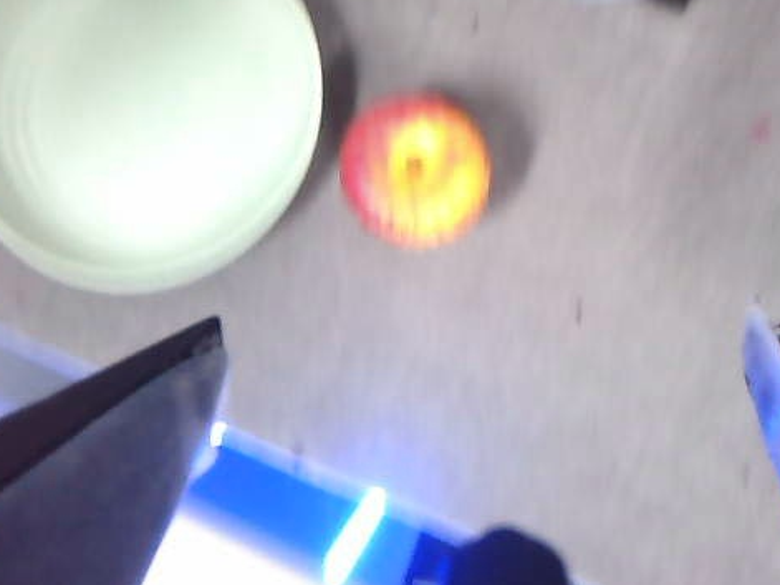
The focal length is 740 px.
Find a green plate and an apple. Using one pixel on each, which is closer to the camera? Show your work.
Green plate: pixel (136, 93), depth ~ 40.9 cm
Apple: pixel (416, 171), depth ~ 33.6 cm
Depths: 33.6 < 40.9
Answer: apple
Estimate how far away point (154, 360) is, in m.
0.107
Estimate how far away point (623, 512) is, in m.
0.371
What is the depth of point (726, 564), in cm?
36.5
